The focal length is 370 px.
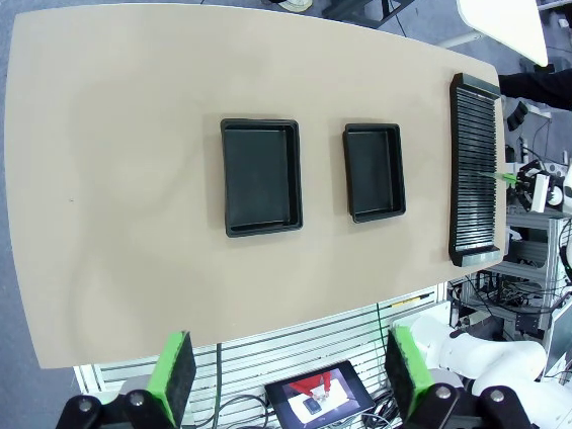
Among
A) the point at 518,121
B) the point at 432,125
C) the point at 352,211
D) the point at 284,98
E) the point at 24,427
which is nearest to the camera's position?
the point at 284,98

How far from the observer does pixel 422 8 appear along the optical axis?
6.419 ft

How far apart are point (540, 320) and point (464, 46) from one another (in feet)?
6.037

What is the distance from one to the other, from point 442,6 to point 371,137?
2.030 metres

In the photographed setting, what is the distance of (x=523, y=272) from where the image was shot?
173.3cm

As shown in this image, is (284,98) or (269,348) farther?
(269,348)

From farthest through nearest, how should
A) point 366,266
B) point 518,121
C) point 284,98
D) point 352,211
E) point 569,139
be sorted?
point 569,139 > point 518,121 > point 366,266 > point 352,211 > point 284,98

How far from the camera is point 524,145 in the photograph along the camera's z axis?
2490mm

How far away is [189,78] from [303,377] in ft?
2.380

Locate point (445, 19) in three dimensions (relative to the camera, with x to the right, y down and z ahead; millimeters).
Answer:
(1070, -1322, 2052)

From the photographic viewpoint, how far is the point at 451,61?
818 mm

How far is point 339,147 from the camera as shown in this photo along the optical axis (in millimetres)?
691

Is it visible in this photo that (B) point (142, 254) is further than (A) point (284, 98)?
No

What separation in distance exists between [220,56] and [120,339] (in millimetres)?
506

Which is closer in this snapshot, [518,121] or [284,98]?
[284,98]

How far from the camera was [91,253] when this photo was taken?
515 mm

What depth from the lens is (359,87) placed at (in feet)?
2.299

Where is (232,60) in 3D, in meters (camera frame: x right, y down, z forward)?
(-0.092, -0.266, 0.586)

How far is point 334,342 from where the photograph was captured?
0.894m

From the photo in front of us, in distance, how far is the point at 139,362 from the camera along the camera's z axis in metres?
0.675

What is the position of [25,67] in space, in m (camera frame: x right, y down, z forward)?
(-0.411, -0.236, 0.438)

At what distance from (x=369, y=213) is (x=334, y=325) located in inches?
13.06

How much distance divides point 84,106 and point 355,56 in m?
0.521
